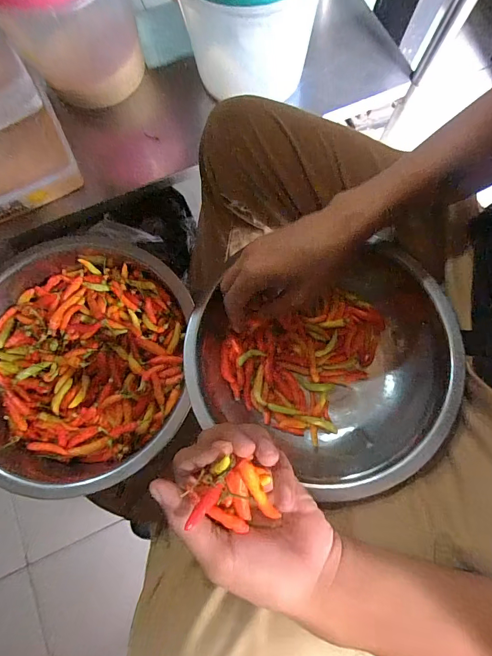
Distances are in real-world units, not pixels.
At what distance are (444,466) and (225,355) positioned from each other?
0.842ft

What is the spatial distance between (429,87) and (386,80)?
70.0 cm

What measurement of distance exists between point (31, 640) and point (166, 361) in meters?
0.885

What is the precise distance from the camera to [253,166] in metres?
0.425

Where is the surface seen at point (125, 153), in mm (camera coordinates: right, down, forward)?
(-265, -388, 777)

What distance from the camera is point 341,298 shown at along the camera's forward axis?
469 mm

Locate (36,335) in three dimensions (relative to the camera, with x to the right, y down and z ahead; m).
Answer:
(-0.248, 0.005, 0.449)

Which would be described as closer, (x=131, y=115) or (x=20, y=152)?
(x=20, y=152)

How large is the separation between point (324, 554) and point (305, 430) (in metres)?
0.175

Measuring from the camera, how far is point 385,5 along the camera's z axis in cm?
93.3

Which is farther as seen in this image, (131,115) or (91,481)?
(131,115)

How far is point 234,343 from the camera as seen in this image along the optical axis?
46.5 centimetres

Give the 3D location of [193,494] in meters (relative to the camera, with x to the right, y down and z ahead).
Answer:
(-0.036, 0.113, 0.271)

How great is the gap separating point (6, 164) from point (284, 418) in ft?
2.173

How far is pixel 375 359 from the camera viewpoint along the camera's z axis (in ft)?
1.502

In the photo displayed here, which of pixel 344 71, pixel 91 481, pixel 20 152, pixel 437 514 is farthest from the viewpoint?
pixel 344 71

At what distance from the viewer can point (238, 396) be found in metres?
0.465

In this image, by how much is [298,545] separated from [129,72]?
0.828m

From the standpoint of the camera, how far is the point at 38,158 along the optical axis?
672mm

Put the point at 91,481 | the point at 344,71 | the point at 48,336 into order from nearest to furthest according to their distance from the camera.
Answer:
the point at 91,481 → the point at 48,336 → the point at 344,71

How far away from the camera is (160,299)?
0.453 m

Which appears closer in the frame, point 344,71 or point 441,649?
point 441,649

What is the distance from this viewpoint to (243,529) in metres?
0.271
